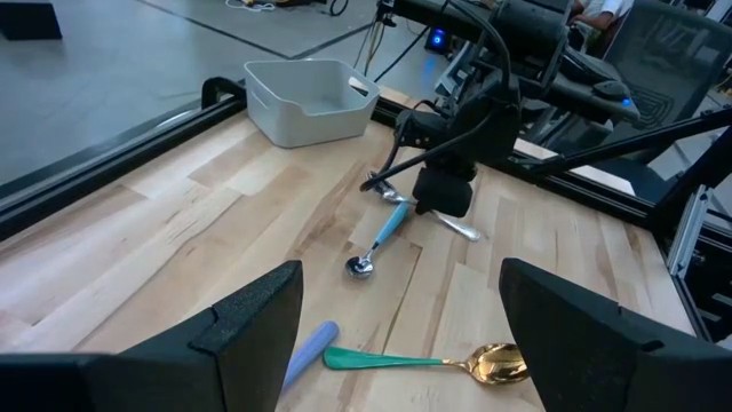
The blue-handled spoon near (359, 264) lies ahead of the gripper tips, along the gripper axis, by 266 mm.
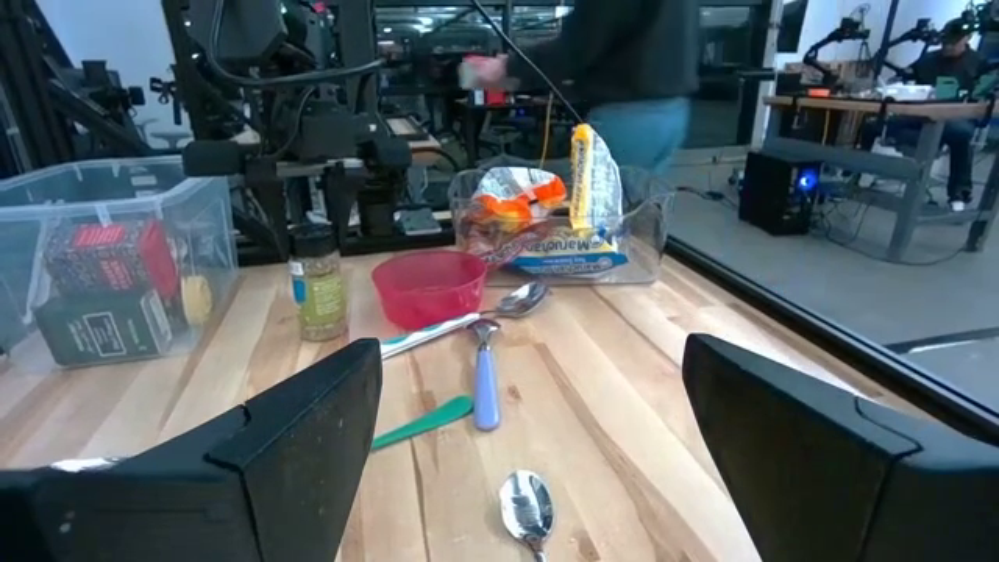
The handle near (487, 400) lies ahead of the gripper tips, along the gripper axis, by 228 mm.
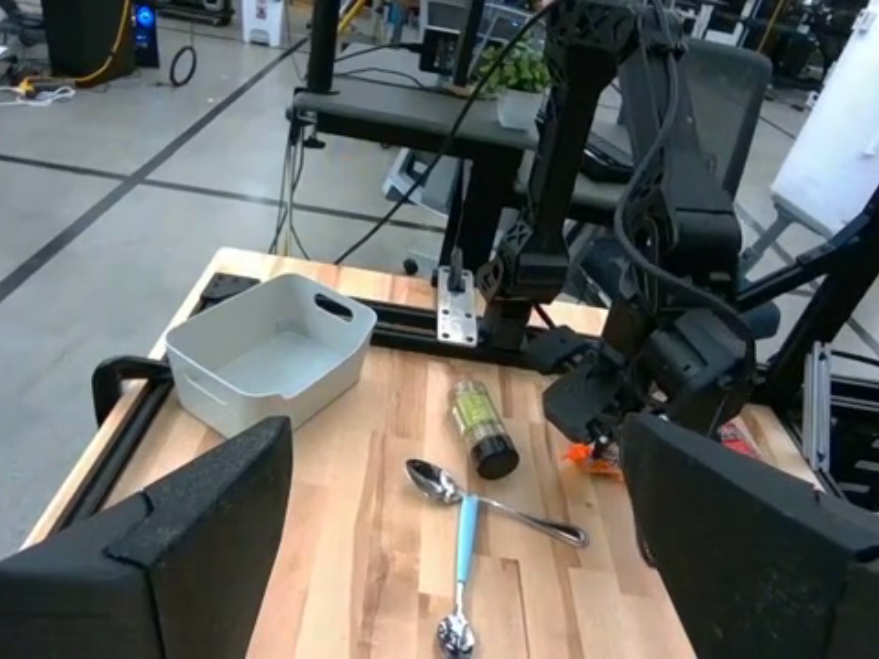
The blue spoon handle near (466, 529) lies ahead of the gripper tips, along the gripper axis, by 342 mm.
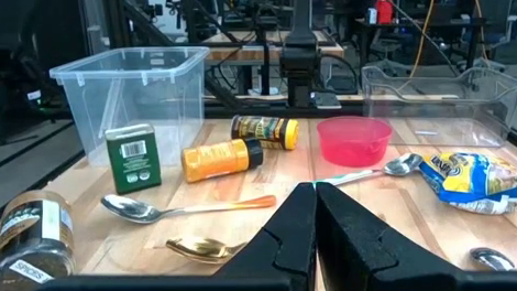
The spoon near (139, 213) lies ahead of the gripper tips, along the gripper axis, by 251 mm.
